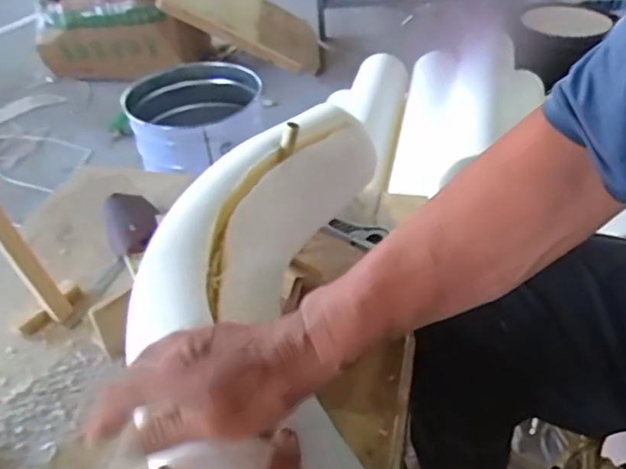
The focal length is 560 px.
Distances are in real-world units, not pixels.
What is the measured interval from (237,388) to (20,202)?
154.6cm

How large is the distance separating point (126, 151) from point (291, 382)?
1564 mm

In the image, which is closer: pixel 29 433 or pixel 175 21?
pixel 29 433

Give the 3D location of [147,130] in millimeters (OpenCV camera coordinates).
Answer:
(-321, -202, 1154)

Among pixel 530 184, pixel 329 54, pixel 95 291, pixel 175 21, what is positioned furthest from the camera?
pixel 329 54

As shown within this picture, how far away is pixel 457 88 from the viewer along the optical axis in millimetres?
1480

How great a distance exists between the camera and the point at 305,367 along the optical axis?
338 millimetres

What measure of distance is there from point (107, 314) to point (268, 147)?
0.262m

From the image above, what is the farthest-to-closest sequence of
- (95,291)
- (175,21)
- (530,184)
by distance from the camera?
1. (175,21)
2. (95,291)
3. (530,184)

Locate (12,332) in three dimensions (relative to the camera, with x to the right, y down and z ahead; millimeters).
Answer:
(-364, 120, 730)

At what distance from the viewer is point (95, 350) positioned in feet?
2.283

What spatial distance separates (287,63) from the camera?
2001mm

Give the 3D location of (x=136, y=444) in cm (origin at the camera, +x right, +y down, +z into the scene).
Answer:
(-10.5, 12.7, 35.0)

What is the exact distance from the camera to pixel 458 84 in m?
1.487

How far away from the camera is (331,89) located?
210.4 centimetres

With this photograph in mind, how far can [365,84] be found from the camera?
1355mm

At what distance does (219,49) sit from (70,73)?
1.647 feet

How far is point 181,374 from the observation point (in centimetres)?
33.6

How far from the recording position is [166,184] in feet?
3.085

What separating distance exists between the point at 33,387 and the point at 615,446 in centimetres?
59.9

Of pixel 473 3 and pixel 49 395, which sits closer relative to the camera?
pixel 49 395

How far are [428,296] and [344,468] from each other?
14.3 cm
